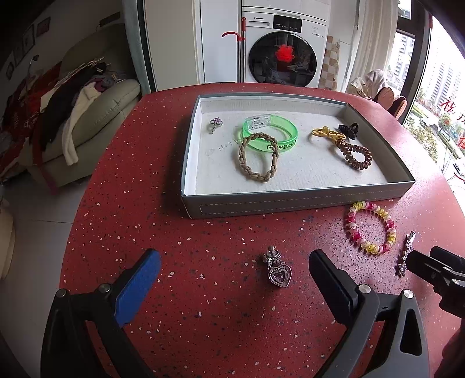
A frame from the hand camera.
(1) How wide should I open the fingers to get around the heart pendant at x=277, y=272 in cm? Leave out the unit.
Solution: 1.6
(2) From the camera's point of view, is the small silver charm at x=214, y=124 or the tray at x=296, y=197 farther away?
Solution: small silver charm
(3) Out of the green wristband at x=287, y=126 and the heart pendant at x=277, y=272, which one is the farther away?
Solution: green wristband
